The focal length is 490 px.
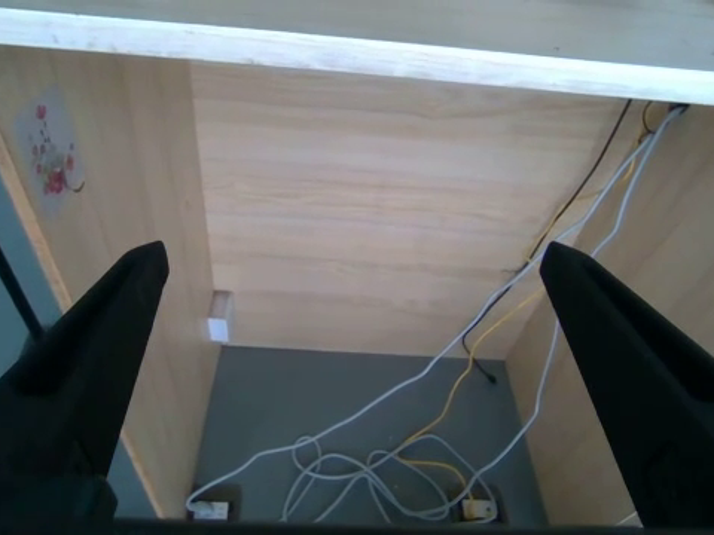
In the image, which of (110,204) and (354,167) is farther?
(354,167)

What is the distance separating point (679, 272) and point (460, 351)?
0.602 m

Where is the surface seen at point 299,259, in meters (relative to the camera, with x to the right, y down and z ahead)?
(-0.123, -0.016, 1.074)

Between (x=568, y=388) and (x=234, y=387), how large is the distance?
760 millimetres

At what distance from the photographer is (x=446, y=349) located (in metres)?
1.324

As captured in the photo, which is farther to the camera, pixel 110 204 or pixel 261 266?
pixel 261 266

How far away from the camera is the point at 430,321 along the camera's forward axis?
1.248 metres

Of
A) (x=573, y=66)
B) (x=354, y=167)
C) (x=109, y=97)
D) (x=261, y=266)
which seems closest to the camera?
(x=573, y=66)

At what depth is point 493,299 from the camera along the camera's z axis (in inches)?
46.87

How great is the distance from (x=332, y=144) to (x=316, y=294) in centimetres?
39.6

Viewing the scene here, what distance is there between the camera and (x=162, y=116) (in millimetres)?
651

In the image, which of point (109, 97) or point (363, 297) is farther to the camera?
point (363, 297)

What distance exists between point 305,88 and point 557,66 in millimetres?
667

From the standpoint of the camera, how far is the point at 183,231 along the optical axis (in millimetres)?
805

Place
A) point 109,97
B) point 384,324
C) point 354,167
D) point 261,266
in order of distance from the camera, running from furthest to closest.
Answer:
1. point 384,324
2. point 261,266
3. point 354,167
4. point 109,97

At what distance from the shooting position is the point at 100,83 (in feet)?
1.486

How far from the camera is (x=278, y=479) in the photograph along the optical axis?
3.579ft

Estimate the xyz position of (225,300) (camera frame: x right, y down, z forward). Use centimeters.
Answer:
(-29.5, 7.7, 110.7)

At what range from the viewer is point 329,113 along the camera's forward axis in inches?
33.12

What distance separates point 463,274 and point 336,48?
38.52 inches

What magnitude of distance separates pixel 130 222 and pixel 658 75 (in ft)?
1.686

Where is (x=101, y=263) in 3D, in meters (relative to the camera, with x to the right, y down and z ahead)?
(-0.253, -0.003, 0.481)

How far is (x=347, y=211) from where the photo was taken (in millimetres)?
990
